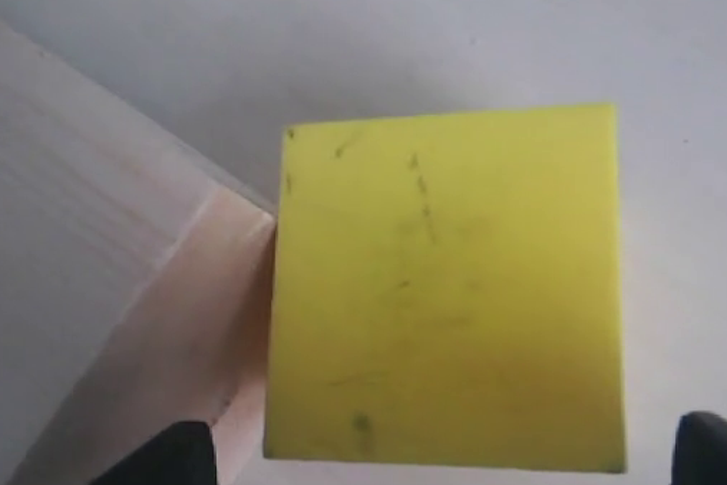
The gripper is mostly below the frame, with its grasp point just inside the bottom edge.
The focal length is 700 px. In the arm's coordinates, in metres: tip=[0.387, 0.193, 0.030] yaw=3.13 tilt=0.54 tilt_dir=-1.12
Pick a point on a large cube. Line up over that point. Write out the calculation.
Large cube: pixel (81, 243)
Going straight down, the gripper lands at: (445, 470)
Offset right in the picture ≈ -0.055 m
Offset up in the picture ≈ 0.036 m
Picture right, in the arm's axes = (cos(yaw), sin(yaw)) = (cos(3.13), sin(3.13)) = (-1.000, 0.012)
Picture up, in the arm's axes = (-sin(yaw), cos(yaw)) = (-0.012, -1.000)
Move = offset right × picture right + offset up × picture up = -0.055 × (-1.000, 0.012) + 0.036 × (-0.012, -1.000) = (0.055, -0.037) m
Target = tip + move = (0.387, 0.193) + (0.055, -0.037) = (0.442, 0.156) m
Distance to move = √(0.055² + (-0.037)²) = 0.066 m
Lined up to begin with (within 0.02 m)? 0.066 ≥ 0.02, so no
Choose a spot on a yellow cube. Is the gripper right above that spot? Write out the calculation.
Yellow cube: pixel (446, 286)
Going straight down, the gripper lands at: (445, 470)
Offset right in the picture ≈ 0.002 m
Offset up in the picture ≈ 0.031 m
Picture right, in the arm's axes = (cos(yaw), sin(yaw)) = (cos(3.13), sin(3.13)) = (-1.000, 0.012)
Picture up, in the arm's axes = (-sin(yaw), cos(yaw)) = (-0.012, -1.000)
Move = offset right × picture right + offset up × picture up = 0.002 × (-1.000, 0.012) + 0.031 × (-0.012, -1.000) = (-0.002, -0.031) m
Target = tip + move = (0.387, 0.193) + (-0.002, -0.031) = (0.385, 0.162) m
Distance to move = √((-0.002)² + (-0.031)²) = 0.031 m
Lined up (within 0.02 m)? 0.031 ≥ 0.02, so no
